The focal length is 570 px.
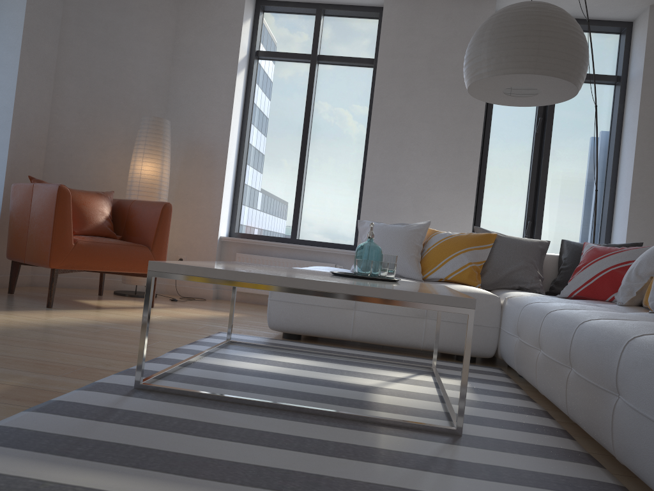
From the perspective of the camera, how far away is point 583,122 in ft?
17.7

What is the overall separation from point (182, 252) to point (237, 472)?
4220 mm

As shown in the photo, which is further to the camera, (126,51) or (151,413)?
(126,51)

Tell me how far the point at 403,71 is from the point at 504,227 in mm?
1756

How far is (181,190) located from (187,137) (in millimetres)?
505

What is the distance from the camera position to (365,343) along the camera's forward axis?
3.60 m

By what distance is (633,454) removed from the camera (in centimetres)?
141

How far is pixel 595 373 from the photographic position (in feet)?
5.59

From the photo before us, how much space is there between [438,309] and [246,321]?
2453mm

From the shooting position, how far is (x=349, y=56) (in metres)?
5.68

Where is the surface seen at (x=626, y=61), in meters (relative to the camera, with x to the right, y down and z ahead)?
(2.78, -1.71, 5.25)

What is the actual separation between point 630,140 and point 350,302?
3338mm

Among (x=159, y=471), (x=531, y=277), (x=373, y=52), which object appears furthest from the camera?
(x=373, y=52)

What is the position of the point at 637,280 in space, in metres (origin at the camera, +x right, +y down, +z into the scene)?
(1.61, 0.18, 2.94)

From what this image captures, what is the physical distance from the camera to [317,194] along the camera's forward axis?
18.6 ft

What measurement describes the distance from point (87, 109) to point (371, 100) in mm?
2598

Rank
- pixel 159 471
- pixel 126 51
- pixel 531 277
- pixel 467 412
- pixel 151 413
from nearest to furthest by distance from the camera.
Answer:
pixel 159 471, pixel 151 413, pixel 467 412, pixel 531 277, pixel 126 51

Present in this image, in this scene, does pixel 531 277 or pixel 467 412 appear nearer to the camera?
pixel 467 412

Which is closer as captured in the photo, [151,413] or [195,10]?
[151,413]

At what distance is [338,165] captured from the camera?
5.65 m

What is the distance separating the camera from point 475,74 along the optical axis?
278 cm

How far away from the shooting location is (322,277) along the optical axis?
216 cm

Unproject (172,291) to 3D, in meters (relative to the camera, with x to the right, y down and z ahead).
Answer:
(-1.45, 0.43, 5.31)
